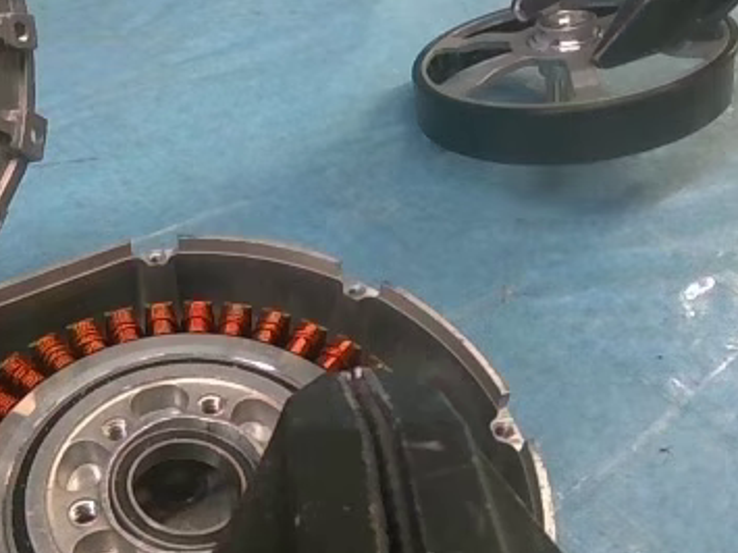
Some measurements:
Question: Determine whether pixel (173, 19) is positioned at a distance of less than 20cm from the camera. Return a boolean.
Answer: False

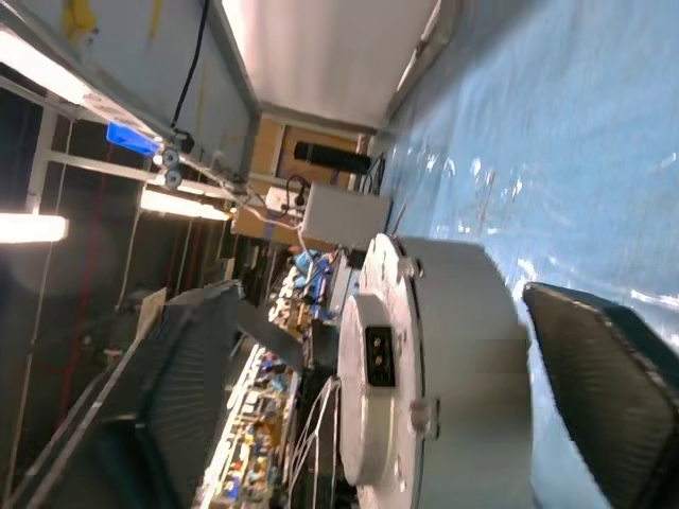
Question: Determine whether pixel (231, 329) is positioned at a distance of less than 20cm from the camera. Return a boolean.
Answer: True

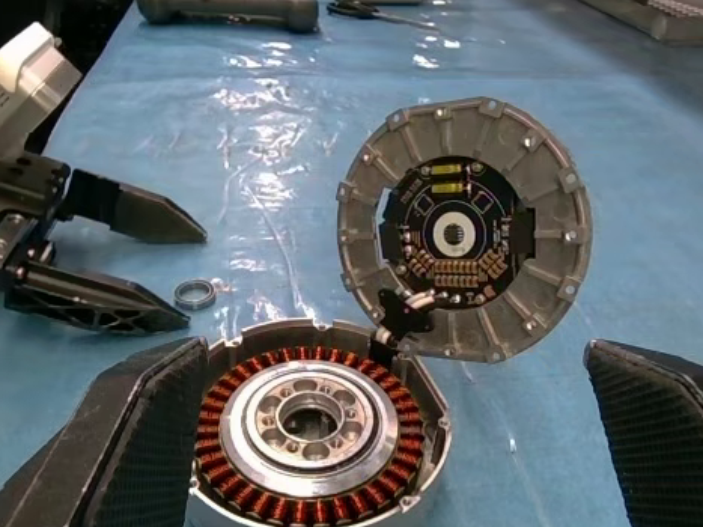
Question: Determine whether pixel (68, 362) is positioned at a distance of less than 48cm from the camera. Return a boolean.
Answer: True

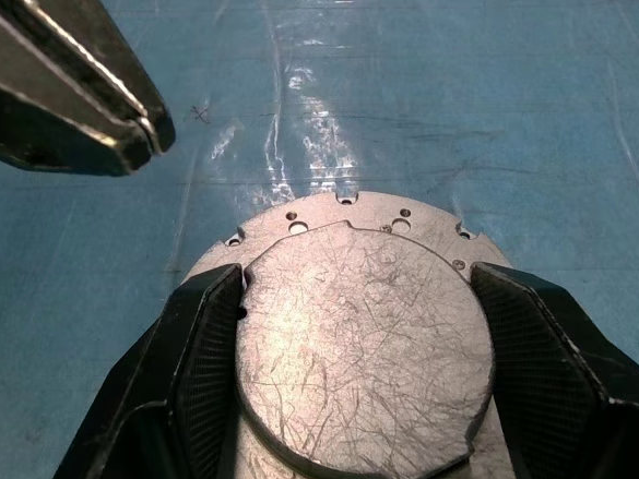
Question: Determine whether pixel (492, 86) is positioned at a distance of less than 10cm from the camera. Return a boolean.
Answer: False

